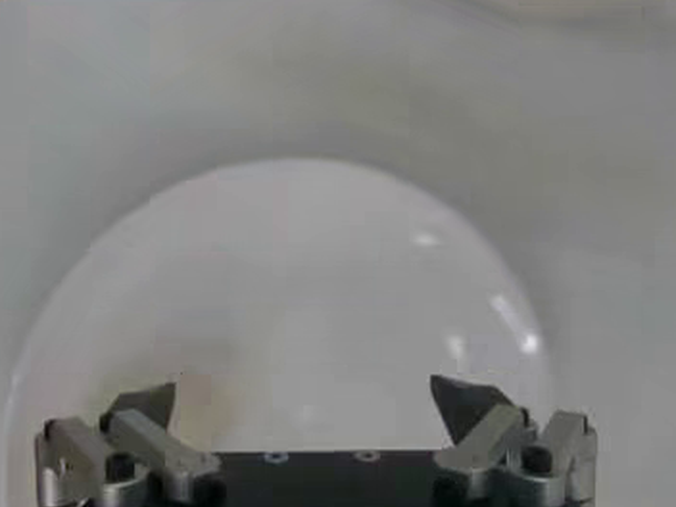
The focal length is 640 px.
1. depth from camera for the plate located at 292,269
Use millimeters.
359 mm.
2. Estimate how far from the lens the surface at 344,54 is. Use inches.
14.7 in.
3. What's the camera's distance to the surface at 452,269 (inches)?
14.9 in.
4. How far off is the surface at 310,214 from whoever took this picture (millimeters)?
355 mm.
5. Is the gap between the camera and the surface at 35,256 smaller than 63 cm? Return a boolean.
True
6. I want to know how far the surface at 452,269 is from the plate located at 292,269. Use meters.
0.094 m.
